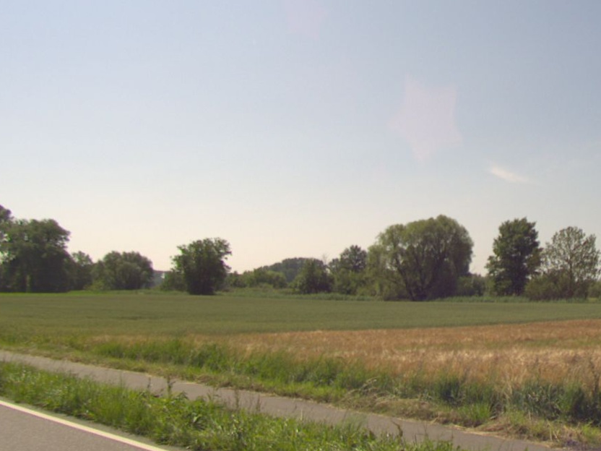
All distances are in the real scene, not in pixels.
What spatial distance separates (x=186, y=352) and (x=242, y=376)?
9.13 feet

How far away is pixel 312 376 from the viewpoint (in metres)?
13.1

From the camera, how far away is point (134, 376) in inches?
598

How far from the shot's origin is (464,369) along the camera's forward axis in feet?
38.2

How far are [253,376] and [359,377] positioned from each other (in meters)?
2.91

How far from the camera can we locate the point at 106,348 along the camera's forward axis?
756 inches

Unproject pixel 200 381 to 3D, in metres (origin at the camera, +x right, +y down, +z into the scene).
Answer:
(-1.85, 2.89, 14.15)

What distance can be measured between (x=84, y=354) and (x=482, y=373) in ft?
39.2

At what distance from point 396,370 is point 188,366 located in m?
5.87

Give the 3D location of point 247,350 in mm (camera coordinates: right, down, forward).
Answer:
(-1159, 2802, 16911)

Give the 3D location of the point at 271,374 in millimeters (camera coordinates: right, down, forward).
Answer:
(-501, 2774, 13928)

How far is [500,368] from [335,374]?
2999 mm

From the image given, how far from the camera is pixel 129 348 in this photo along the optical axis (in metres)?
19.1

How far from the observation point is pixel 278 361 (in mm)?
14472

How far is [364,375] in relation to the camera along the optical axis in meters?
12.3

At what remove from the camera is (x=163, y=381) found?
48.2 ft

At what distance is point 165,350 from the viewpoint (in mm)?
17278
